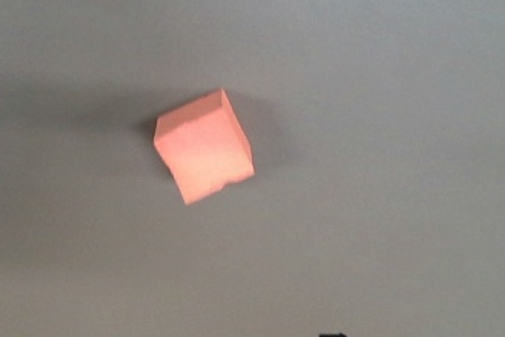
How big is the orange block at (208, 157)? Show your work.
Real size ≈ 7.4 cm
Edge pixels: (184, 106), (222, 187)
Apparent size = √((222 − 184)² + (187 − 106)²) = 89 px
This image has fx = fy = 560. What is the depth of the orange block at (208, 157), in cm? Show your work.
Depth = focal length × real size / apparent size = 560 × 7.4 / 89 = 46.6 cm
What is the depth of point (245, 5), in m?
0.455
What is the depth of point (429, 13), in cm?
45.2
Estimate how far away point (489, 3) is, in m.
0.448
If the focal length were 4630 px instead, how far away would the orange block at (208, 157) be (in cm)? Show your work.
Depth = focal length × real size / apparent size = 4630 × 7.4 / 89 = 385.0 cm
